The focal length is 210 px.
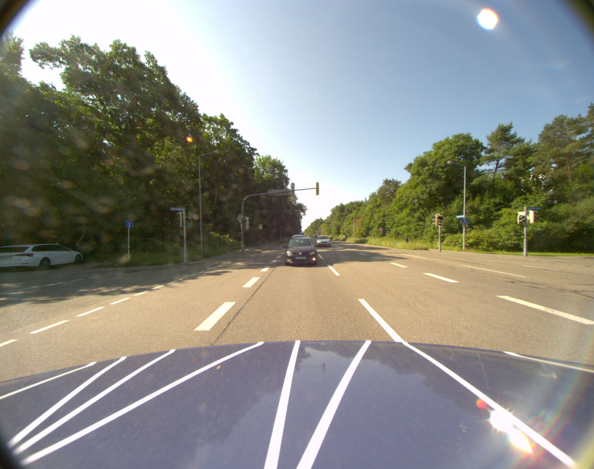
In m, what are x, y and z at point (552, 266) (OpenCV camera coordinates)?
(13.19, 1.55, 10.82)

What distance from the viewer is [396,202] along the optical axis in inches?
1550

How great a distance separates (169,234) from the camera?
2226 cm

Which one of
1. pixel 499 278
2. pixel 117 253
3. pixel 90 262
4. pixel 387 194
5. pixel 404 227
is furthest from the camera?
pixel 387 194

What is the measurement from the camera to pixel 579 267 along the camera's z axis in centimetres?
1063

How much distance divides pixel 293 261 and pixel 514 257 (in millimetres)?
17027

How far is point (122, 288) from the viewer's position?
7085 millimetres

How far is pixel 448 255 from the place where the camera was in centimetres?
1596

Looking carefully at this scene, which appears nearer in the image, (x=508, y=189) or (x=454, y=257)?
(x=454, y=257)

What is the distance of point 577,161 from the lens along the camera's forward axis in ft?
83.5

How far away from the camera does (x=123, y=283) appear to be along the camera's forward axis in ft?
25.7

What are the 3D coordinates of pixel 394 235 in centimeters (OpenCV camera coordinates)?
(1743, -32, 3784)

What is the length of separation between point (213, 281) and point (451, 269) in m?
10.2

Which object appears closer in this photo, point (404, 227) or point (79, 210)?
point (79, 210)

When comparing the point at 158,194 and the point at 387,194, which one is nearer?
the point at 158,194

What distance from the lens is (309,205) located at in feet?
259

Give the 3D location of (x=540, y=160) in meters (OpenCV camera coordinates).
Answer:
(35.19, -11.04, 30.31)

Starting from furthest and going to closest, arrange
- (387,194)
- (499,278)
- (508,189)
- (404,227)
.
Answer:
(387,194), (404,227), (508,189), (499,278)

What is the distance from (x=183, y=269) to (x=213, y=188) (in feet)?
73.2

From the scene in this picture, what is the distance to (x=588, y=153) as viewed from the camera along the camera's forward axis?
26.7 m

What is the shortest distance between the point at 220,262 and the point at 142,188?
1001 cm

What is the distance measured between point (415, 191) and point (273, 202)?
27.6 m

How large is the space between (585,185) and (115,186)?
45.3 meters
